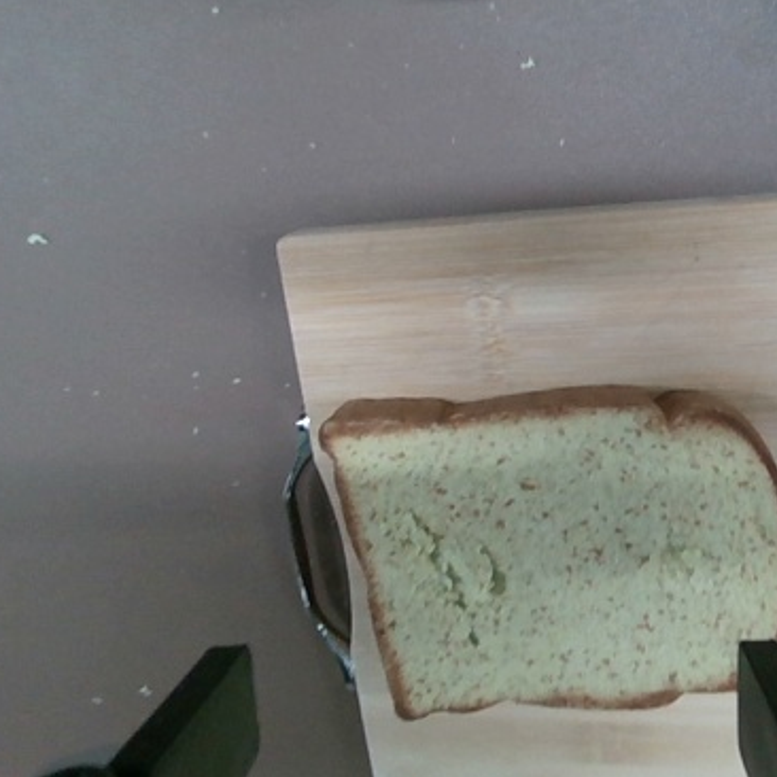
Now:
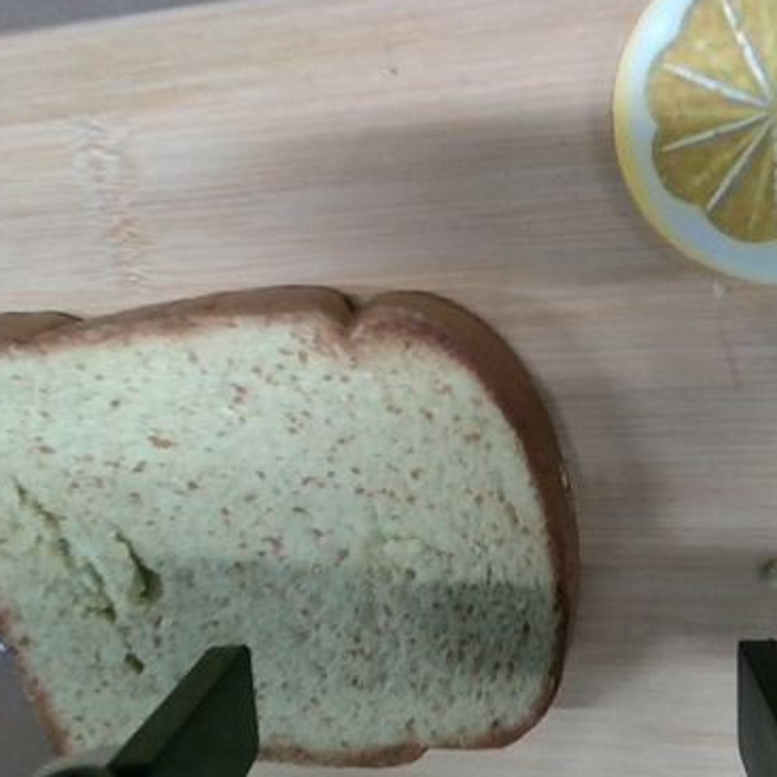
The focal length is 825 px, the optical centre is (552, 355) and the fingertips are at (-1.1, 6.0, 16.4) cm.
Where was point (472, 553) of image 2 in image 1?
[734, 557]
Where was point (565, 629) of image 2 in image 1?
out of view
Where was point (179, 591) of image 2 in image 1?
[519, 587]
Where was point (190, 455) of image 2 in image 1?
[547, 495]
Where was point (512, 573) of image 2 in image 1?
[758, 570]
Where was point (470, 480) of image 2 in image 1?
[738, 510]
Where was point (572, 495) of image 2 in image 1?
out of view
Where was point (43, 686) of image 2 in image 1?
[399, 657]
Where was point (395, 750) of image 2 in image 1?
[659, 695]
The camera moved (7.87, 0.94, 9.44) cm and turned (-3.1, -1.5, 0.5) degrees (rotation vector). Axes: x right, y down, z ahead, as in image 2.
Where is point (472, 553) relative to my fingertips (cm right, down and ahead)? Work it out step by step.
In image 1: (734, 557)
Lens distortion: small
Without the rotation = (734, 557) rotated by (3.1, 1.5, -0.5) degrees = (756, 510)
Parallax in x = 756 − 472 = 284 px
Pixels from centre = 756 − 552 = 204 px
Depth = (focal length × move right − pixels from centre × move ahead) / parallax = (825 × 7.87 − 204 × 9.44) / 284 = (6492.75 − 1925.76) / 284 = 4566.99 / 284 = 16.1 cm
Right of the camera = (x − centre x) × depth / focal length = (472 − 552) × 16.1 / 825 = -1.6 cm
Down from the camera = (y − centre y) × depth / focal length = (553 − 355) × 16.1 / 825 = 3.9 cm
Offset = (right, down, depth) − fingertips = (-1.6, 3.9, 16.1) − (-1.1, 6.0, 16.4) = (-0.5, -2.1, -0.3) cm
Between the fingers? no
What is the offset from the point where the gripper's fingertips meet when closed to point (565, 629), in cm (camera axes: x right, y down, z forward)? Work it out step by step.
In image 1: out of view, so can't triangulate
Depth ≈ 16.5 cm
Right of the camera = (x − centre x) × depth / focal length = (565 − 552) × 16.5 / 825 = 0.3 cm
Down from the camera = (y − centre y) × depth / focal length = (629 − 355) × 16.5 / 825 = 5.5 cm
Offset = (right, down, depth) − fingertips = (0.3, 5.5, 16.5) − (-1.1, 6.0, 16.4) = (1.4, -0.5, 0.1) cm
Between the fingers? yes
